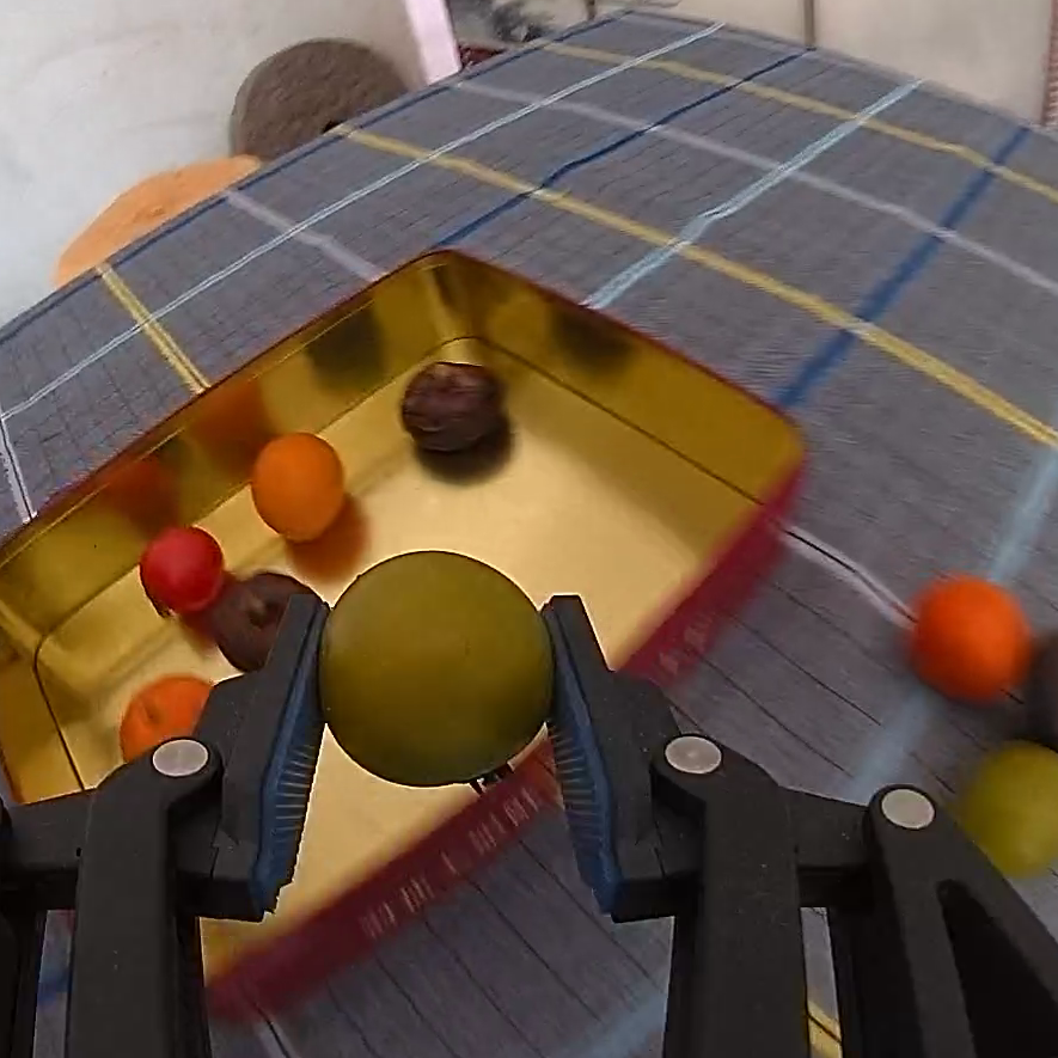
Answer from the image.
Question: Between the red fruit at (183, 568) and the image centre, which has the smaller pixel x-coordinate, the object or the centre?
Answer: the object

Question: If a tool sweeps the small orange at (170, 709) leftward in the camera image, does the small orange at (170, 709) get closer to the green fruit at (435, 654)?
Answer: no

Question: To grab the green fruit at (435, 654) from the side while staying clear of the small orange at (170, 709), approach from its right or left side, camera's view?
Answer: right

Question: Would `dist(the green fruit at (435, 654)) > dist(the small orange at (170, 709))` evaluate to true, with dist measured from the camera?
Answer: no

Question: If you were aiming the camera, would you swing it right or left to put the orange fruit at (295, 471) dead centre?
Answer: left

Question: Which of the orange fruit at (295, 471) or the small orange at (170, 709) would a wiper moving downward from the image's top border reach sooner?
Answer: the orange fruit

